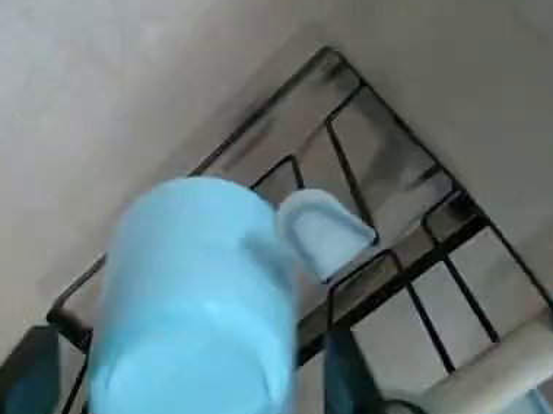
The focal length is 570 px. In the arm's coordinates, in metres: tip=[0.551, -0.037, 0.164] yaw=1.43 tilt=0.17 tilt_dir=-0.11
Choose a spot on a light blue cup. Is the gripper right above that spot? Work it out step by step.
Light blue cup: at (193, 315)
Going straight down, the gripper lands at: (194, 347)
Offset right in the image ~ 0.001 m
Offset up in the image ~ 0.014 m
Image right, in the arm's axes = (cos(yaw), sin(yaw)) = (cos(1.43), sin(1.43)) = (0.140, 0.990)
Image up, in the arm's axes = (-sin(yaw), cos(yaw)) = (-0.990, 0.140)
Move = offset right * image right + offset up * image up = 0.001 * (0.140, 0.990) + 0.014 * (-0.990, 0.140) = (-0.014, 0.003) m
Goal = tip + move = (0.551, -0.037) + (-0.014, 0.003) = (0.537, -0.034) m
Length of the move = sqrt((-0.014)**2 + 0.003**2) = 0.014 m
Lined up (within 0.02 m)? 0.014 < 0.02, so yes
